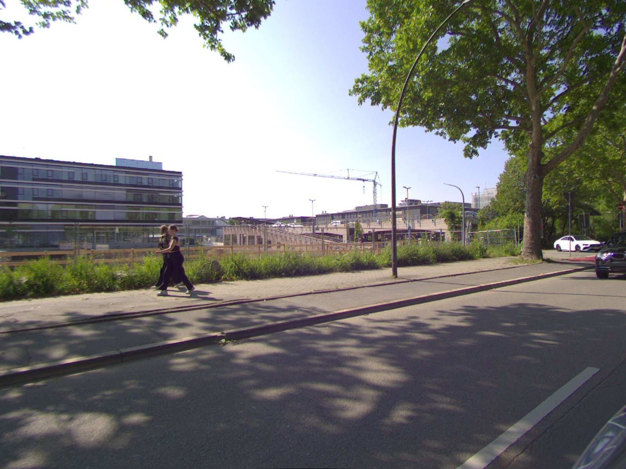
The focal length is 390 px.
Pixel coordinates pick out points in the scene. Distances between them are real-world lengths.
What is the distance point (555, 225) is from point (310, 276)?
54.5m

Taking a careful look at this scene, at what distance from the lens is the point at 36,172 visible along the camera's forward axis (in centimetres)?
7553

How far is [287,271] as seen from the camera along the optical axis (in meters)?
14.0

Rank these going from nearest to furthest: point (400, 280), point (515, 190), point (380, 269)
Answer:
point (400, 280) < point (380, 269) < point (515, 190)

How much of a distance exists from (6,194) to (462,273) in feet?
283

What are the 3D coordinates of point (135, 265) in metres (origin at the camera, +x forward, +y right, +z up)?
(10.92, -5.01, -0.86)

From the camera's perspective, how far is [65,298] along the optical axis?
29.6ft

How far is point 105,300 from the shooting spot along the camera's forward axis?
862 cm

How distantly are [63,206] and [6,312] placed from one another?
85002mm

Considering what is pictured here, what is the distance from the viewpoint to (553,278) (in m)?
14.4

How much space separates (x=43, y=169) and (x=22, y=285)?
3246 inches

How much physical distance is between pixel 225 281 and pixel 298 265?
10.3 feet

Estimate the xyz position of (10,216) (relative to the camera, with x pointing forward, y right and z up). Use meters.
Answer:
(73.00, -57.39, 3.25)

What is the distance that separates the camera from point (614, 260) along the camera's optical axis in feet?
45.1

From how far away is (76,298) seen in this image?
9.00m

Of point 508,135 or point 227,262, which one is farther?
point 508,135

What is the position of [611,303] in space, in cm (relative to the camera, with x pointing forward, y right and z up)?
(865, 658, -146)

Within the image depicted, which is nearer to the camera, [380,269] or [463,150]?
[380,269]

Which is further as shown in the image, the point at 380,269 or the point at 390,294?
the point at 380,269

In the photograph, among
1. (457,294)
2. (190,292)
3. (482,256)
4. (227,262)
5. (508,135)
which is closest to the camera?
(190,292)

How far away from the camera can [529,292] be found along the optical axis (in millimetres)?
11085

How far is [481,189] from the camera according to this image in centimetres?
5056

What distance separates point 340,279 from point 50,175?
84477mm
